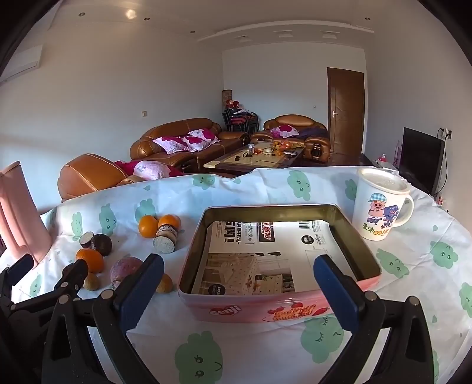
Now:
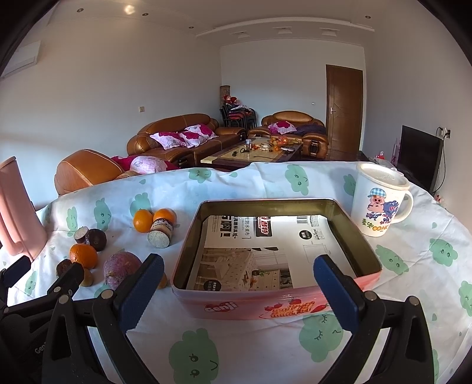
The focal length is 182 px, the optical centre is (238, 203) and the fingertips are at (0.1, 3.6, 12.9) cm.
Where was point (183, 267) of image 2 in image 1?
[188, 272]
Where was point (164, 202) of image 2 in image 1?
[169, 208]
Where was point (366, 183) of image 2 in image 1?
[367, 188]
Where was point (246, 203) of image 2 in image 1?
[249, 209]
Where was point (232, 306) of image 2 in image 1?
[236, 309]
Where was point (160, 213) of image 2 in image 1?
[165, 219]
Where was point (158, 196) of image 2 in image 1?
[163, 202]
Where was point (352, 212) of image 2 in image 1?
[353, 217]
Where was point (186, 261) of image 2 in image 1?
[192, 266]
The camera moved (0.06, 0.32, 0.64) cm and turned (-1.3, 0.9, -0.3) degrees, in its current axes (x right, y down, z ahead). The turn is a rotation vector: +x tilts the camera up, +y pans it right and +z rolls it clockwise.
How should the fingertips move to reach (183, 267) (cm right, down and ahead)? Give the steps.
In image 1: (188, 272)
Lens distortion: small
Without the rotation = (188, 272) rotated by (1.3, -0.9, 0.3) degrees = (185, 267)
Parallax in x = 185 - 183 = 2 px, too small to triangulate
Estimated depth ≈ 17.1 cm
Right of the camera ≈ -5.6 cm
Down from the camera ≈ 6.5 cm
From the fingertips = (right, down, depth) - fingertips = (-5.6, 6.5, 17.1) - (0.1, 3.6, 12.9) = (-5.7, 2.9, 4.2) cm
Would the fingertips close on that exact spot? no
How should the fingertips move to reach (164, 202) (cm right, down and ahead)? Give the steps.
In image 1: (169, 208)
Lens distortion: small
Without the rotation = (169, 208) rotated by (1.3, -0.9, 0.3) degrees = (166, 204)
Parallax in x = 166 - 164 = 2 px, too small to triangulate
Estimated depth ≈ 29.5 cm
Right of the camera ≈ -12.6 cm
Down from the camera ≈ -0.2 cm
From the fingertips = (right, down, depth) - fingertips = (-12.6, -0.2, 29.5) - (0.1, 3.6, 12.9) = (-12.7, -3.8, 16.6) cm
Would the fingertips close on that exact spot? no
